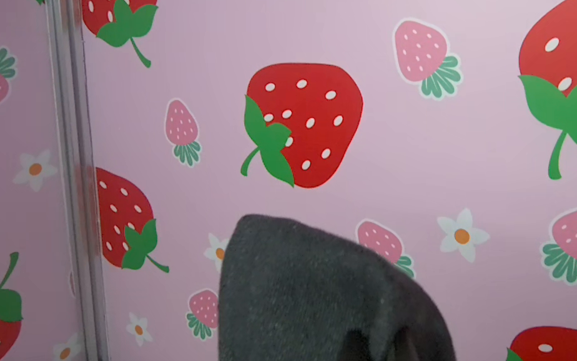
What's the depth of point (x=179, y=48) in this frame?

Point (x=179, y=48) appears at a camera distance of 0.657 meters.

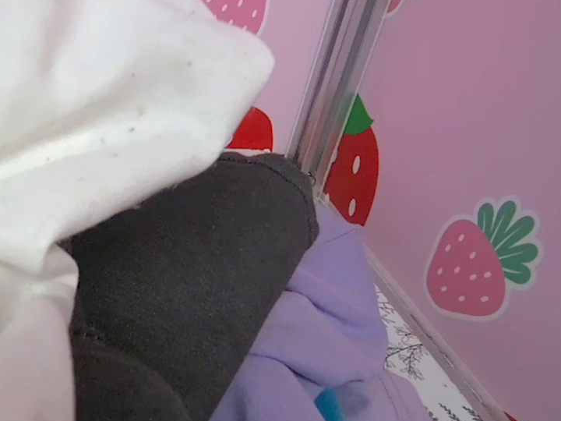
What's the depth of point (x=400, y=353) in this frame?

Point (x=400, y=353) appears at a camera distance of 0.332 meters.

